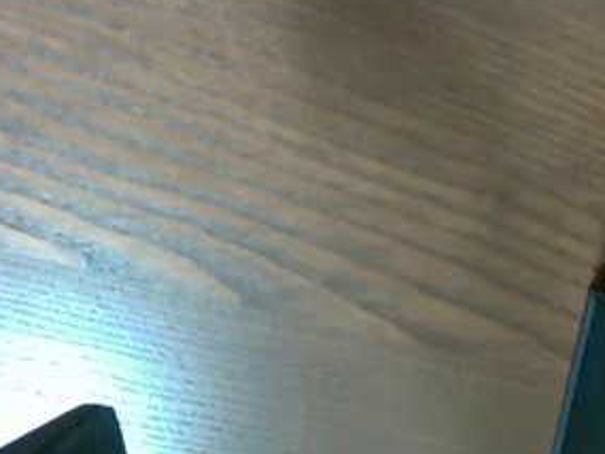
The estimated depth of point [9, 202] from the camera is 27.2 centimeters.
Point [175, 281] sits 28.1 centimeters from the camera.
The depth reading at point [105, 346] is 28.0 centimeters.
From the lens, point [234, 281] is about 28.3 centimeters away.
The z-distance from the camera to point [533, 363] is 30.1 centimeters.
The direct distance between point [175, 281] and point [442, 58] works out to 14.1 centimeters.
